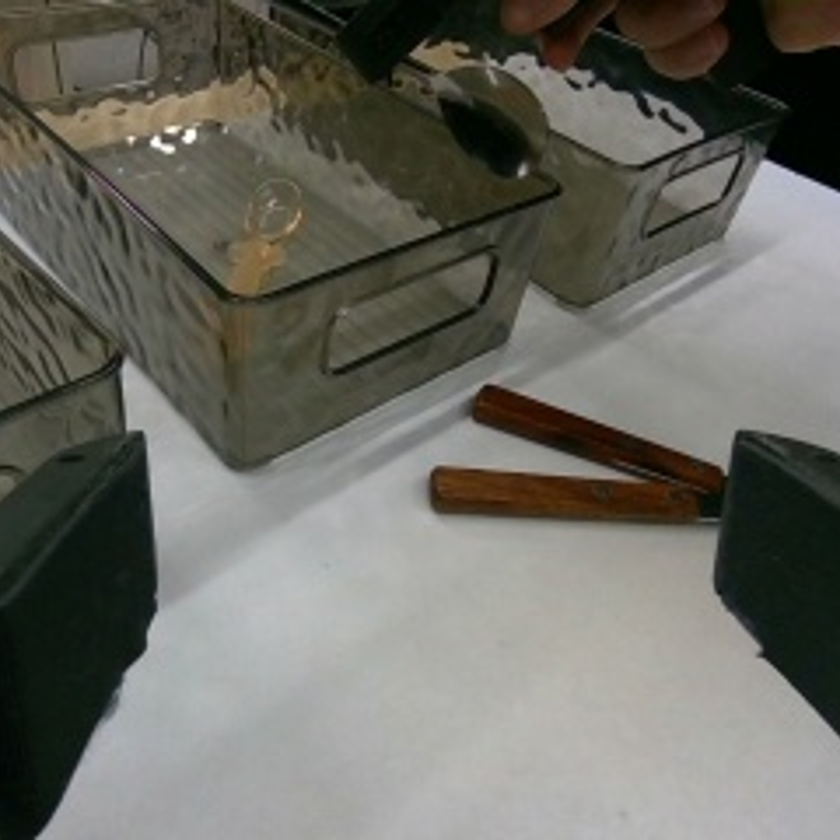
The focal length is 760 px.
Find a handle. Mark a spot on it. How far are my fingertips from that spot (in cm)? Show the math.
Where the fingertips would meet: pixel (442, 471), depth ~ 11.4 cm
Handle: pixel (467, 491), depth ~ 26.7 cm
Forward = object depth - fingertip depth = 26.7 - 11.4 = 15.3 cm
Right of the fingertips ~ 2.2 cm
Down from the fingertips ~ 1.7 cm
Total distance = sqrt(forward**2 + right**2 + down**2) = sqrt(15.3**2 + 2.2**2 + 1.7**2) = 15.6 cm
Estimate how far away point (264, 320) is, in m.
0.228
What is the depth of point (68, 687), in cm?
7.3
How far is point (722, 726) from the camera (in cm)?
22.5
